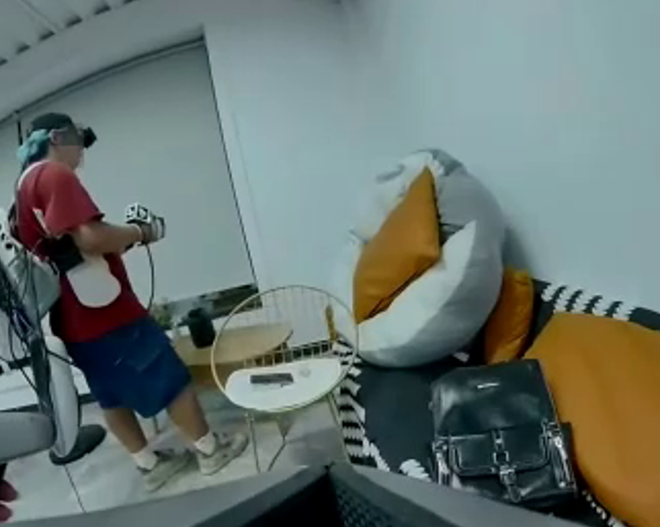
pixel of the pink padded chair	Not in frame
point x=359, y=351 observed depth (m)	1.14
